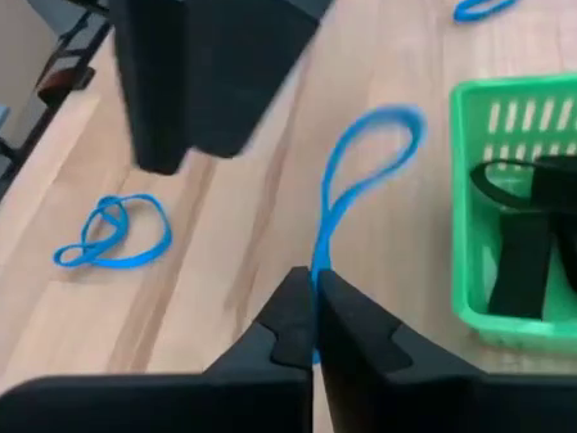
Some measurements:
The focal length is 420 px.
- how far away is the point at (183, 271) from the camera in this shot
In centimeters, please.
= 23.8
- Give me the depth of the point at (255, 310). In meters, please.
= 0.214
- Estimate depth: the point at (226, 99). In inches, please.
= 3.4
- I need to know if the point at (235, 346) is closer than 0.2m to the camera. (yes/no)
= yes
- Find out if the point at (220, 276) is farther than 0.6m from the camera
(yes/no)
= no
